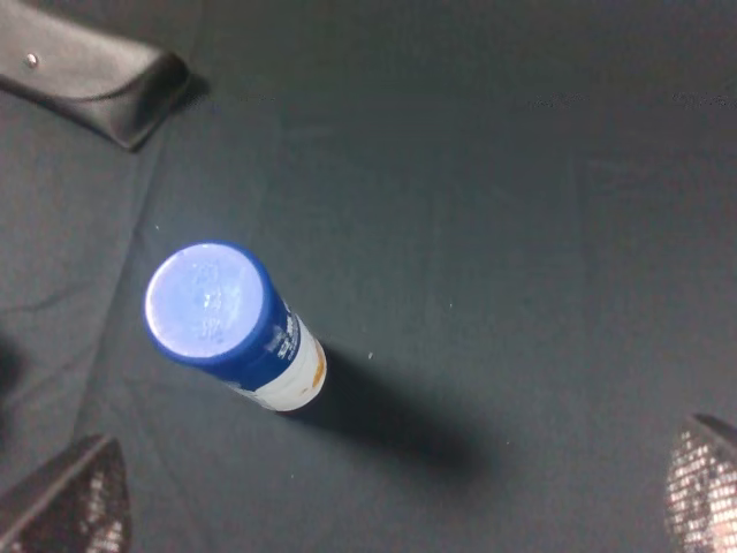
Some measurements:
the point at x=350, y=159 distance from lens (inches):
19.5
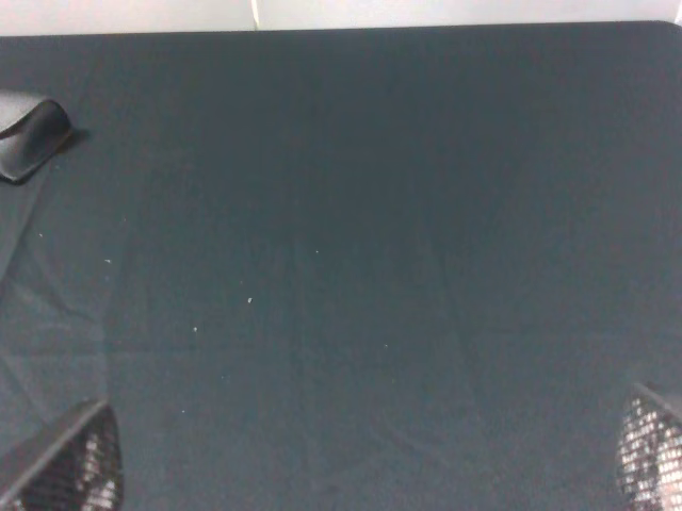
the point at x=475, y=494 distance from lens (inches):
13.9
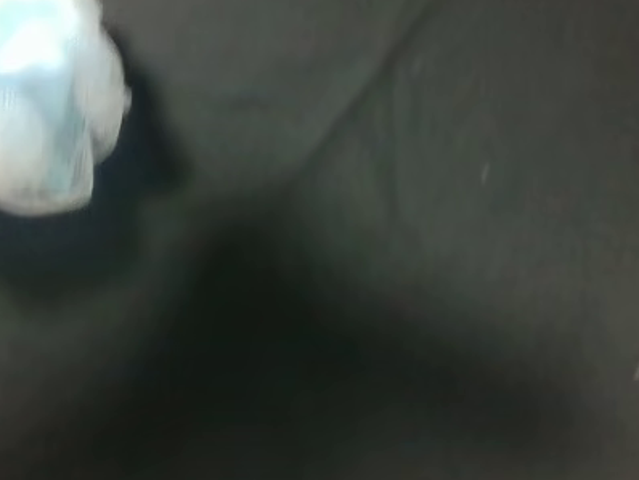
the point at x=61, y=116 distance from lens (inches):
15.3
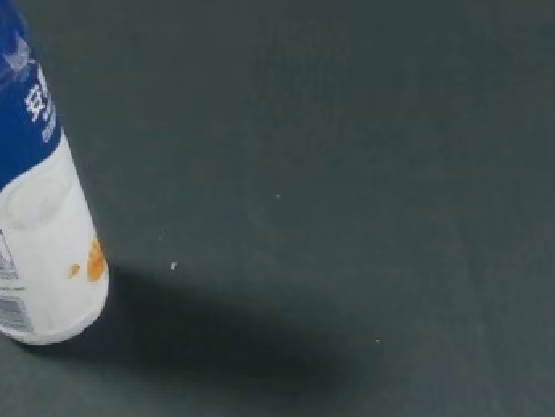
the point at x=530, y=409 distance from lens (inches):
15.4
